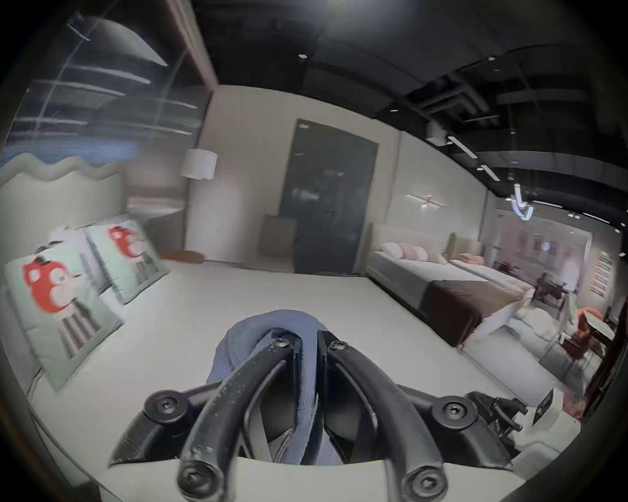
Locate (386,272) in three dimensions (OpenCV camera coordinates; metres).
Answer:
(1.048, 0.317, 2.622)

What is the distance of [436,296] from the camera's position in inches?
66.25

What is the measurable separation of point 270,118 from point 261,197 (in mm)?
1224

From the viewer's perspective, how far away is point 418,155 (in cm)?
307.3

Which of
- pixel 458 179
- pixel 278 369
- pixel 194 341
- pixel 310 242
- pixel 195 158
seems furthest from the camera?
pixel 458 179

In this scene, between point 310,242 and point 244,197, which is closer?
point 244,197

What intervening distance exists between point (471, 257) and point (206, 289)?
17.390 ft

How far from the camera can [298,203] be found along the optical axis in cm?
278.8

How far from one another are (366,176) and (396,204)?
78.9cm

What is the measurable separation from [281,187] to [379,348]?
2.49 metres

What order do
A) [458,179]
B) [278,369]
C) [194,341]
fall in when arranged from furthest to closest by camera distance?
[458,179] → [194,341] → [278,369]

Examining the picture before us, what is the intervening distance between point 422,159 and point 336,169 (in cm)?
191.8

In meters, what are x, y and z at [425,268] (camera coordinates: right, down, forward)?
(1.546, 0.237, 2.356)

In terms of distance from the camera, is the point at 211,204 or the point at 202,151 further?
the point at 211,204

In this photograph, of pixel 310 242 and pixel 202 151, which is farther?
pixel 310 242

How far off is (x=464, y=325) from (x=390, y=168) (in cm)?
277.0

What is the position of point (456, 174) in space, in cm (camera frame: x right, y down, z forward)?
(338.0, -183.2, 345.7)

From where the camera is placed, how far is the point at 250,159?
7.950 feet

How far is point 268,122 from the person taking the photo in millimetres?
2347

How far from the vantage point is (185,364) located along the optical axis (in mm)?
413

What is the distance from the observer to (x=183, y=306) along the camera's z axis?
0.68 metres

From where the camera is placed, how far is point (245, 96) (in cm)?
213.0

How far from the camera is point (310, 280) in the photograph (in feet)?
4.21
